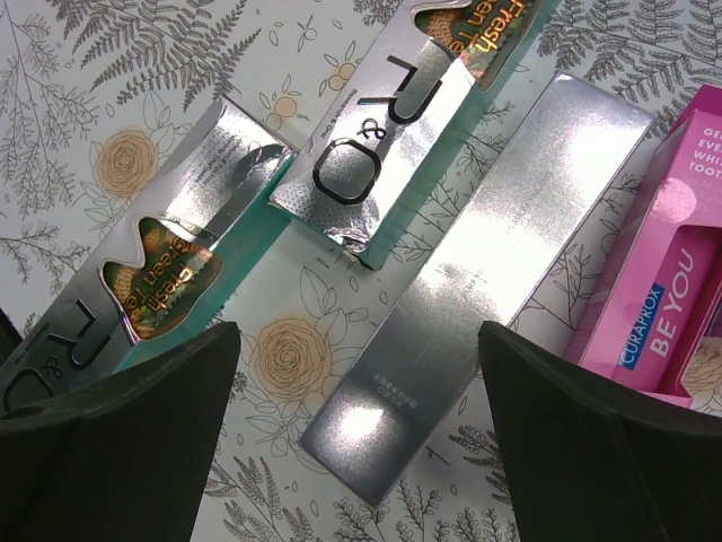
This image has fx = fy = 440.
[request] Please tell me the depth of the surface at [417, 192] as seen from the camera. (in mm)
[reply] 189 millimeters
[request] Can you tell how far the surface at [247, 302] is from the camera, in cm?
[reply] 22.1 centimeters
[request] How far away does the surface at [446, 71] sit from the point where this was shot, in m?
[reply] 0.170 meters
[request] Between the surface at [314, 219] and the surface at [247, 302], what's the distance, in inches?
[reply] 2.8 inches
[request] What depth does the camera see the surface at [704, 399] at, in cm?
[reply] 17.3 centimeters
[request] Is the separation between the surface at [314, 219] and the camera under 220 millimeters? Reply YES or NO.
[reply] YES
